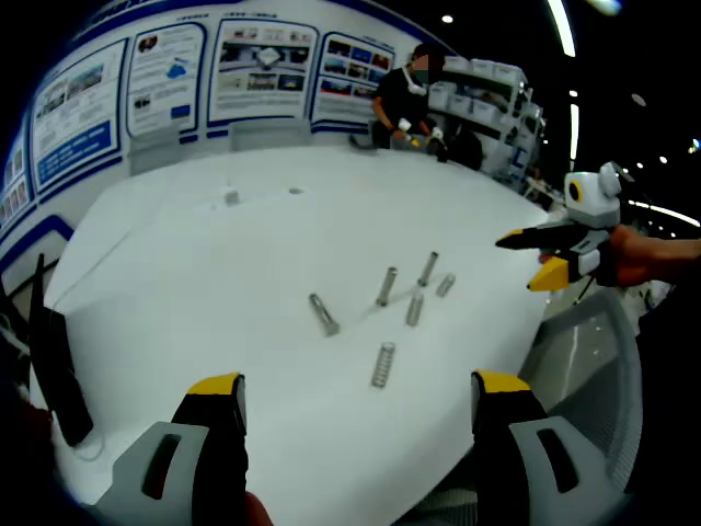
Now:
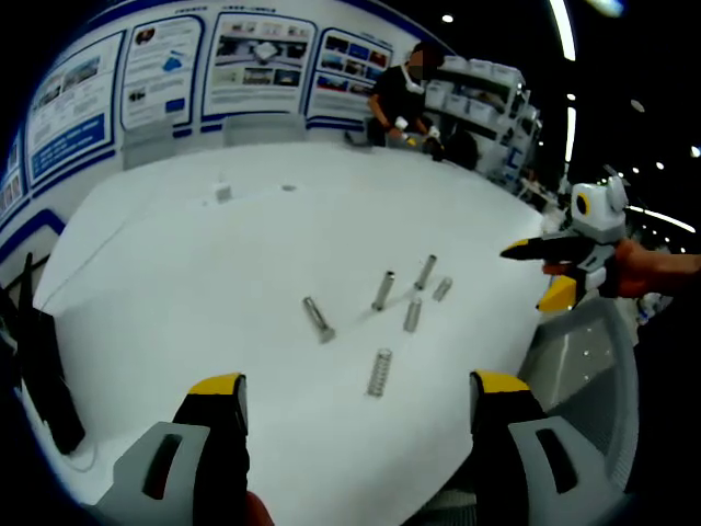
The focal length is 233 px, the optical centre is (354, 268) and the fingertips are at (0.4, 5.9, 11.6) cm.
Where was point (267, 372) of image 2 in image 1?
[271, 369]
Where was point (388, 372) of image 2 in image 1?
[391, 364]
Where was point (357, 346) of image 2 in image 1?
[361, 341]
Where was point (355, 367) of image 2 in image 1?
[359, 362]
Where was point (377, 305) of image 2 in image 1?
[381, 300]
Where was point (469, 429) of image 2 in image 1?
[470, 428]
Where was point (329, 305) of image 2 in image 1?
[334, 301]
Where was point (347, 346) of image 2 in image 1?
[352, 341]
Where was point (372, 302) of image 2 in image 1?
[376, 298]
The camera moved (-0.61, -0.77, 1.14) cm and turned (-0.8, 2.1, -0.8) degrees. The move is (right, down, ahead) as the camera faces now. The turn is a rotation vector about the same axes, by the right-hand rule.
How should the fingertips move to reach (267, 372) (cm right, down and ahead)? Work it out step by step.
Same point in image 1: (271, 369)
Lens distortion: too large to triangulate
Depth ≈ 20.2 cm
Right of the camera ≈ -8.5 cm
Down from the camera ≈ 10.2 cm
Offset = (right, down, depth) - fingertips = (-8.5, 10.2, 20.2) - (0.4, 5.9, 11.6) = (-8.9, 4.3, 8.6) cm
Between the fingers? no
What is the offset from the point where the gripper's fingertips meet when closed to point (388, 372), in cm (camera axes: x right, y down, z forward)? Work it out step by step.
Same point in image 1: (391, 364)
Lens distortion: small
Without the rotation = (391, 364) rotated by (0.8, -2.1, 0.8) degrees = (381, 360)
Shift in y = 360 - 372 = -12 px
Pixels from centre = 360 - 268 = 92 px
Depth = (focal length * move down - pixels from centre * move ahead) / shift = (233 * (-0.77) - 92 * 1.14) / (-12) = (-179.41 - 104.88) / (-12) = -284.29 / (-12) = 23.7 cm
Right of the camera ≈ 3.7 cm
Down from the camera ≈ 11.4 cm
Offset = (right, down, depth) - fingertips = (3.7, 11.4, 23.7) - (0.4, 5.9, 11.6) = (3.3, 5.5, 12.1) cm
Between the fingers? no
